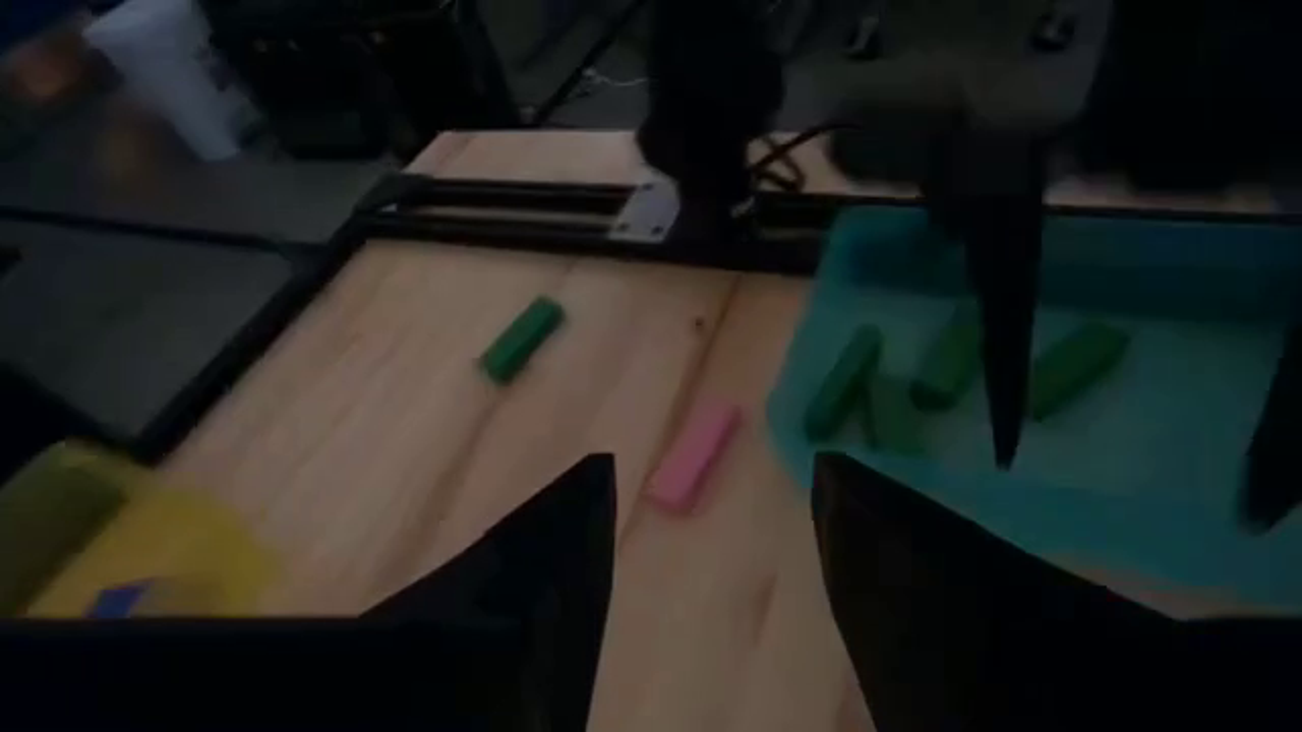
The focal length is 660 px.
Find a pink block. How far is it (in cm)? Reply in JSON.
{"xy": [696, 452], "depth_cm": 39.0}
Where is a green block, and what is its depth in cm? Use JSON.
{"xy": [521, 340], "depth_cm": 48.4}
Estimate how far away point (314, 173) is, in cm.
269.4
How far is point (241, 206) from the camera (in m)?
2.666
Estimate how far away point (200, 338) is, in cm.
214.1
